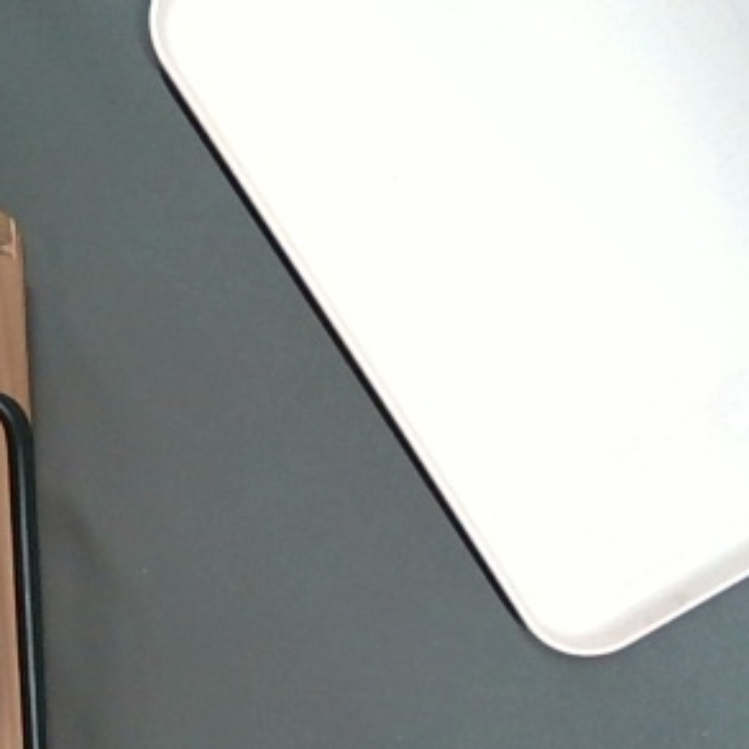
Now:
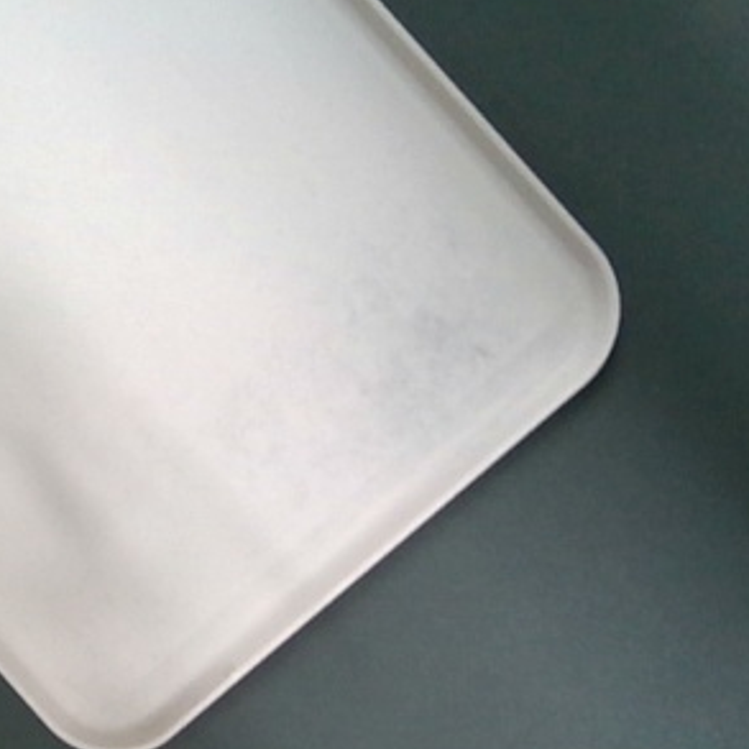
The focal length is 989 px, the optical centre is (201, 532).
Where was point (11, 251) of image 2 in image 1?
[566, 236]
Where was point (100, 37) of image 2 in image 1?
[681, 67]
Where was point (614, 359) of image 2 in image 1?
out of view
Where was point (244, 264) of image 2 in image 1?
out of view
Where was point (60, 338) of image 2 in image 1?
[592, 314]
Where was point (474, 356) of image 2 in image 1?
out of view
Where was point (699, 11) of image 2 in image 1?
out of view
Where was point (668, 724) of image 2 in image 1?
out of view
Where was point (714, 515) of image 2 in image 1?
out of view
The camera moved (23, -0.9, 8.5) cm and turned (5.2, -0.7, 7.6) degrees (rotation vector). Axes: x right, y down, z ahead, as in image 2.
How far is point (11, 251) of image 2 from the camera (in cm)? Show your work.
Same point in image 1: (566, 236)
Lens distortion: small
Corrected for the turn = (566, 236) rotated by (-5.2, 0.7, -7.6) degrees = (535, 285)
Parallax in x = 535 - 11 = 524 px
Pixels from centre = 535 - 201 = 334 px
Depth = (focal length * move right - pixels from centre * move ahead) / parallax = (989 * 23 - 334 * 8.5) / 524 = (22747 - 2839) / 524 = 19908 / 524 = 38.0 cm
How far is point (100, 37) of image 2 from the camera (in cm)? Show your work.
Same point in image 1: (681, 67)
Lens distortion: small
Corrected for the turn = (681, 67) rotated by (-5.2, 0.7, -7.6) degrees = (619, 113)
Parallax in x = 619 - 100 = 519 px
Pixels from centre = 619 - 201 = 418 px
Depth = (focal length * move right - pixels from centre * move ahead) / parallax = (989 * 23 - 418 * 8.5) / 519 = (22747 - 3553) / 519 = 19194 / 519 = 37.0 cm
